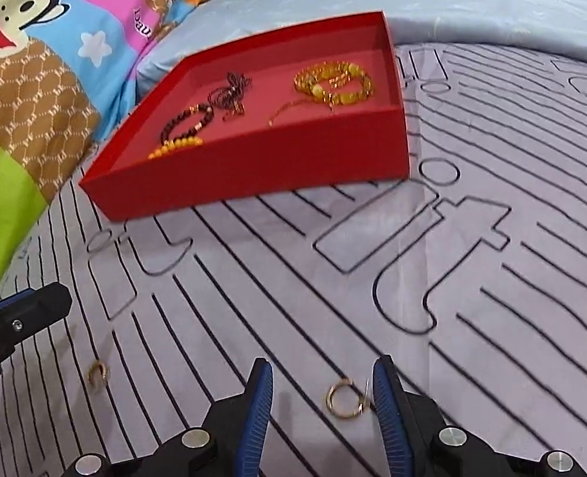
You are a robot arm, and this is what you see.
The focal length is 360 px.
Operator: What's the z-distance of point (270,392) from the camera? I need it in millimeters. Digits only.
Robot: 115
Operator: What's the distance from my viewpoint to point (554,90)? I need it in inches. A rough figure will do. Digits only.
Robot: 10
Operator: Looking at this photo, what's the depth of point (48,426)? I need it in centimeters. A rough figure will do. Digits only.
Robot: 17
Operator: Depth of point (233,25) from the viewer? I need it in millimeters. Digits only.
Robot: 465
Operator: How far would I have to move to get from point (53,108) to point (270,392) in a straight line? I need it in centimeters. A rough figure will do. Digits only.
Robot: 46
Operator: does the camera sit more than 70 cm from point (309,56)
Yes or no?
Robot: no
